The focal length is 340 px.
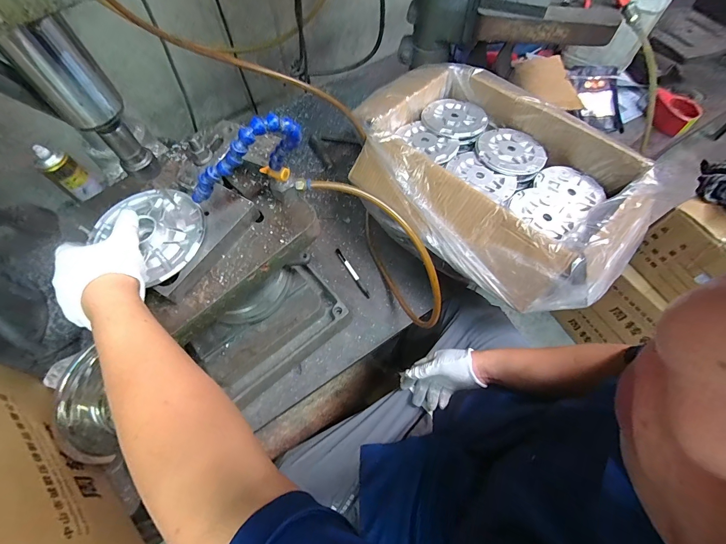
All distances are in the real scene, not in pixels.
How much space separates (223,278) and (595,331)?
49.42 inches

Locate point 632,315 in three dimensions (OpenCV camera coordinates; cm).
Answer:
(80.5, 12.9, 100.5)

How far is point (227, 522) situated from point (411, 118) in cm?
73.6

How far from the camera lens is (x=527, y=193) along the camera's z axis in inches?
24.15

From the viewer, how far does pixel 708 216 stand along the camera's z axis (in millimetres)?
767

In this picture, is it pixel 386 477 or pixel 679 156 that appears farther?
pixel 679 156

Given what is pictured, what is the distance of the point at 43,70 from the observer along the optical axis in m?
0.25

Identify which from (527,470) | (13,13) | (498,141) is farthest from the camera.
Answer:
(498,141)

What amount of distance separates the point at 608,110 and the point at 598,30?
0.35 meters

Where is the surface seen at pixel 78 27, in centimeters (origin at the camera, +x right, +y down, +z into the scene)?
(-70.5, -60.7, 83.4)

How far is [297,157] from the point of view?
3.057 ft

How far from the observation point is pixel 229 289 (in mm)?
400

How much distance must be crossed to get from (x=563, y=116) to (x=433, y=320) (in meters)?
0.47

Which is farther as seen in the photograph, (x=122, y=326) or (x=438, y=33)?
(x=438, y=33)

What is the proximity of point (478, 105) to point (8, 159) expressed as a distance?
3.962ft

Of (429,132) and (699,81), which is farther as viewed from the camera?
(699,81)

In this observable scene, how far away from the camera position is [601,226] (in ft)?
1.71

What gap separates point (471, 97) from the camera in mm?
736

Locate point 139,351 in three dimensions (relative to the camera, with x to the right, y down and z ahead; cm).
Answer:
(-18.7, 6.7, 28.1)

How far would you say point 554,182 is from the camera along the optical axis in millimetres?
647

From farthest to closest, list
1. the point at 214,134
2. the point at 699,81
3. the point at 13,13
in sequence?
the point at 699,81
the point at 214,134
the point at 13,13

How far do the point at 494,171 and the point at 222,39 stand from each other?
88.5 cm

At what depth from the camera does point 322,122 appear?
0.99m
